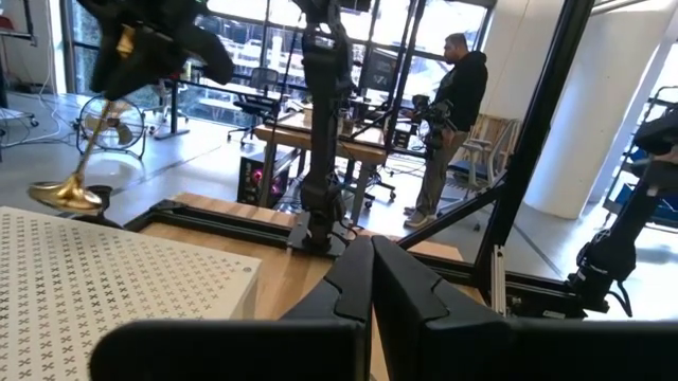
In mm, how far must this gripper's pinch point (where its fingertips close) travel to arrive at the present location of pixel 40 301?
341

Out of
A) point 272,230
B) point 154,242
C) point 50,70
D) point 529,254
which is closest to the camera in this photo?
point 154,242

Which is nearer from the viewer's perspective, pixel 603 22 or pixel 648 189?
pixel 648 189

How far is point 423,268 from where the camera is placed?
0.262ft

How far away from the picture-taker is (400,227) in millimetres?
3211

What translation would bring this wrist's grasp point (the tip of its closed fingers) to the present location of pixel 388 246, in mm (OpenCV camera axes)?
(3, -4, -13)

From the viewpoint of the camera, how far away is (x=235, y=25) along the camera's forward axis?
416.6 cm

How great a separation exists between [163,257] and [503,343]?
1.389 feet

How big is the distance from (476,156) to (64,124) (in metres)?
4.955

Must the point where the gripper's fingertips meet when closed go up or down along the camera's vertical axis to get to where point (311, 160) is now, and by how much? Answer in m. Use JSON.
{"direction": "up", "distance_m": 0.085}

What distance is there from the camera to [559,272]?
289.0cm

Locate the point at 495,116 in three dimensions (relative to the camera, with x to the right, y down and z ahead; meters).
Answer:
(1.873, -0.935, 4.154)

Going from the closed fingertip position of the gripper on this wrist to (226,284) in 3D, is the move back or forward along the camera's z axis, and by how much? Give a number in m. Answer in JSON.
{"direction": "forward", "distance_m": 0.259}

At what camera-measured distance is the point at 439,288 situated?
0.070 meters

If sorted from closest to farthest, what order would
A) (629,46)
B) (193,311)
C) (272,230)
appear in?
(193,311) < (272,230) < (629,46)

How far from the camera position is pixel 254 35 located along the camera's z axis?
416.7cm

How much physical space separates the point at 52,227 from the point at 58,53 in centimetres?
580.4

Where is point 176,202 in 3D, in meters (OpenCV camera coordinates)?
(-0.409, 0.022, 0.848)

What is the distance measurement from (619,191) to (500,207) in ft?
16.031

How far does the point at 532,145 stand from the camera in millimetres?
655

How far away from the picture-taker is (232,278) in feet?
1.240

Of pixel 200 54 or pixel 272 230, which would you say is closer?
pixel 200 54

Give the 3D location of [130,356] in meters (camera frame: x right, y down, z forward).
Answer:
(-0.022, 0.017, 0.036)

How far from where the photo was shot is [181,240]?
2.354 feet

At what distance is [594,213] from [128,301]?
5.846 meters

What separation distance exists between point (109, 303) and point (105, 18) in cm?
28.1

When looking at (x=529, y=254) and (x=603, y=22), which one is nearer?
(x=529, y=254)
